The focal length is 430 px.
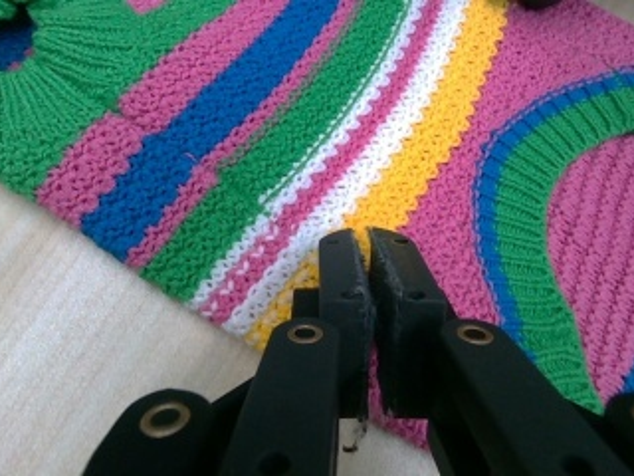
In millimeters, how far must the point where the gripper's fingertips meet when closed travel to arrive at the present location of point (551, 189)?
58

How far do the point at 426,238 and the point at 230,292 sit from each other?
4.7 centimetres

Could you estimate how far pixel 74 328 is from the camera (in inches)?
4.20

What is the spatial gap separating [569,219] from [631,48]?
80 millimetres

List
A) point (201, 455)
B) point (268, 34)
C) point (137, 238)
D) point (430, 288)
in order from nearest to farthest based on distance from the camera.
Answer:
point (201, 455)
point (430, 288)
point (137, 238)
point (268, 34)

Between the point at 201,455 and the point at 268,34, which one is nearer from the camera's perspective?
the point at 201,455

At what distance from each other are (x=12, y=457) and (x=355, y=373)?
0.275 ft

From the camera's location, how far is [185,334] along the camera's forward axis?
0.357 feet

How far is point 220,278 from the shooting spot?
9.5 cm

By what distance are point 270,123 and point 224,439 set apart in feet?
0.240

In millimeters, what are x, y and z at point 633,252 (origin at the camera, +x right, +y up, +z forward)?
(86, -4, 114)

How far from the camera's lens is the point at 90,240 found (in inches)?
4.23

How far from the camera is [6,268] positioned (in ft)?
0.358

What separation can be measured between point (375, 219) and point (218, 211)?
0.119ft

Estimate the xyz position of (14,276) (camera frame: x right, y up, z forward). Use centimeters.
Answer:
(-7.6, -1.0, 10.9)

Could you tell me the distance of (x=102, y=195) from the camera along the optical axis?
0.312 ft

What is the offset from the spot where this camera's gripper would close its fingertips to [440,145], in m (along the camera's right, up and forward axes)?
(0.022, 0.032, 0.002)

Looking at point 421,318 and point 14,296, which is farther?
point 14,296

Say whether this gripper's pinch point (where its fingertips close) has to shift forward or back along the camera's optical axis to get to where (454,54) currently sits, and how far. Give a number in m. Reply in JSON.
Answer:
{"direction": "forward", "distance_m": 0.018}

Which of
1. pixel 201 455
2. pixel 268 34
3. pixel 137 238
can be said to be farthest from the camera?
pixel 268 34

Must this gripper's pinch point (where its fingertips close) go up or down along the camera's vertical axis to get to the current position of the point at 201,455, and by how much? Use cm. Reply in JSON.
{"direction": "down", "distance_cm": 1.8}

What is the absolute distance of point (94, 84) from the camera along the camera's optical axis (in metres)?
0.101

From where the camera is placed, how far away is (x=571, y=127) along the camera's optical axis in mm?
129

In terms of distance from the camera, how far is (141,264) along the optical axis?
0.096 metres

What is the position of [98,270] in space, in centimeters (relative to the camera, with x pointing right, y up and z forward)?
(-5.6, -0.8, 11.1)

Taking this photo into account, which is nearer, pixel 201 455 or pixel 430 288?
pixel 201 455
